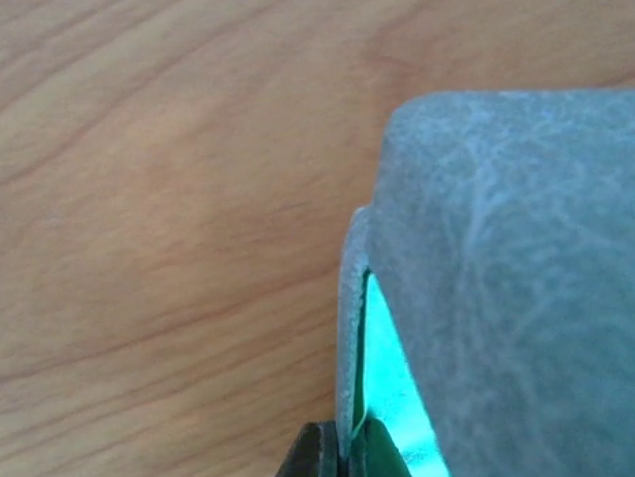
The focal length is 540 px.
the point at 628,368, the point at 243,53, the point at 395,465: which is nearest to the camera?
the point at 628,368

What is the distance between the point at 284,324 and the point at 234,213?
22mm

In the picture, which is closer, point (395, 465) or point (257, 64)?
point (395, 465)

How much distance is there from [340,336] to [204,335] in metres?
0.03

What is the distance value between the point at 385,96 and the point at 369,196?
0.02 meters

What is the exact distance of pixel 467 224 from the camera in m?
0.07

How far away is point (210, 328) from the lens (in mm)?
96

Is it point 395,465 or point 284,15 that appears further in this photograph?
point 284,15

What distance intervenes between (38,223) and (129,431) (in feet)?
0.13

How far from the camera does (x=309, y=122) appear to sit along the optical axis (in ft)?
0.31

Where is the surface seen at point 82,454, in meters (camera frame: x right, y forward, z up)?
(-0.042, 0.096, -0.039)

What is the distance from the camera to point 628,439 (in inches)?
1.58

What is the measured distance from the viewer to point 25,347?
9.3 centimetres

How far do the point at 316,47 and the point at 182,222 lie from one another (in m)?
0.04

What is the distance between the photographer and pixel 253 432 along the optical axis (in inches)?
3.85

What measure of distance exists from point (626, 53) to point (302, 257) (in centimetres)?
7.1

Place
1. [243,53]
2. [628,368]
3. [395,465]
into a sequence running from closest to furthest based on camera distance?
[628,368] → [395,465] → [243,53]

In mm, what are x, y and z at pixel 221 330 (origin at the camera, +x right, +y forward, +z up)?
(-17, 96, -16)

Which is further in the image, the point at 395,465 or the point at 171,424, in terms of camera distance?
the point at 171,424

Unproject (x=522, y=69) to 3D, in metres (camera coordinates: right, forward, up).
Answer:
(0.037, 0.097, 0.031)

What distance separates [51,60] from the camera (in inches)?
3.56

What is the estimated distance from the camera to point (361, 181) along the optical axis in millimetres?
96

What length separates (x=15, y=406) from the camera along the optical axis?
0.09 m
